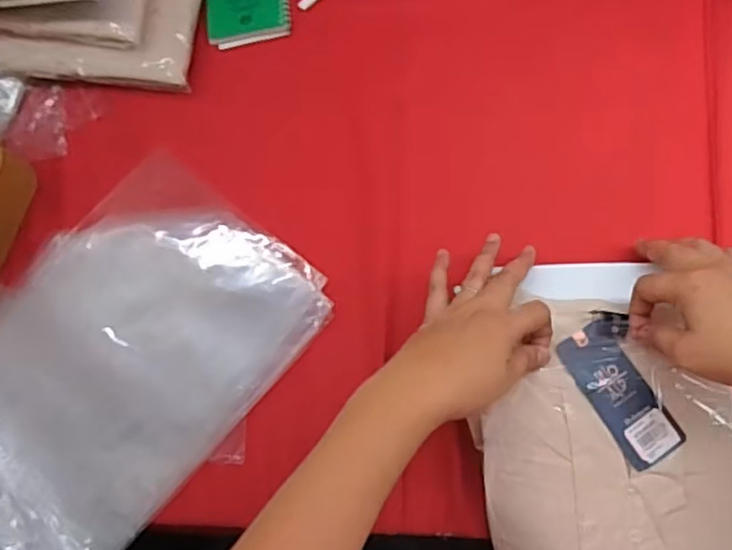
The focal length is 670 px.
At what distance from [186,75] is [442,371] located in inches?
16.62

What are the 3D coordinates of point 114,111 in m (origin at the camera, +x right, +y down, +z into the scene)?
(-0.242, -0.158, 0.727)

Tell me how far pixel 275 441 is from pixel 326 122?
0.302 m

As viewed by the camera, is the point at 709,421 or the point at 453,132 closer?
the point at 709,421

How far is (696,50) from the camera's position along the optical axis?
59.0 centimetres

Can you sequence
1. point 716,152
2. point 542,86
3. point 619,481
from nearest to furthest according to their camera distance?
point 619,481
point 716,152
point 542,86

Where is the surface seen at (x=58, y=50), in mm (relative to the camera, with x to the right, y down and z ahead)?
(-286, -210, 718)

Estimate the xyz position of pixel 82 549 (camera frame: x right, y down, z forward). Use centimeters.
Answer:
(-25.0, 24.9, 62.8)

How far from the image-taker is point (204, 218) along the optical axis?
2.181 ft

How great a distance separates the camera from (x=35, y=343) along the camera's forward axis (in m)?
0.692

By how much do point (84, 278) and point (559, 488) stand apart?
1.573ft

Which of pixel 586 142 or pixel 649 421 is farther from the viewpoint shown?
pixel 586 142

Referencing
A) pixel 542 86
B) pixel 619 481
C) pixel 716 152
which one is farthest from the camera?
pixel 542 86

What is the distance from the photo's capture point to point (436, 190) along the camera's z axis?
628 mm

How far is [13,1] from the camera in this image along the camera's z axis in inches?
26.82

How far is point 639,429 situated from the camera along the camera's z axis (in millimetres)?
501

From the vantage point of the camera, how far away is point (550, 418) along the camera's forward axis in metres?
0.517

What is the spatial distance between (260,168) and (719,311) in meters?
0.427

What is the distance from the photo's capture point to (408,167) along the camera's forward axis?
0.639 metres

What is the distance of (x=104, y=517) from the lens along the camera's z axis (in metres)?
0.627

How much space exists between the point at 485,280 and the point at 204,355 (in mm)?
277

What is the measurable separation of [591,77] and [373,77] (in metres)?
0.207

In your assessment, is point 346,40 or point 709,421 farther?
point 346,40
